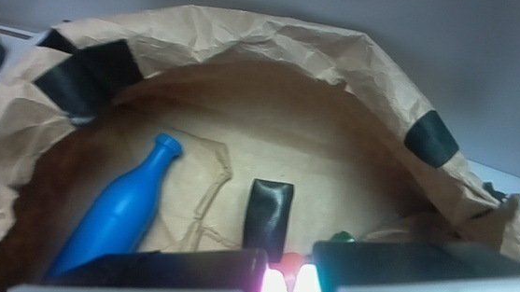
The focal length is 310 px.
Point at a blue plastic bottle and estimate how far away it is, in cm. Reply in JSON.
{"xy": [115, 224], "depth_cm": 17.2}
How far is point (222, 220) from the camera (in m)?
0.198
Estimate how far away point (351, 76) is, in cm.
13.9
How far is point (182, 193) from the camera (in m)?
0.199
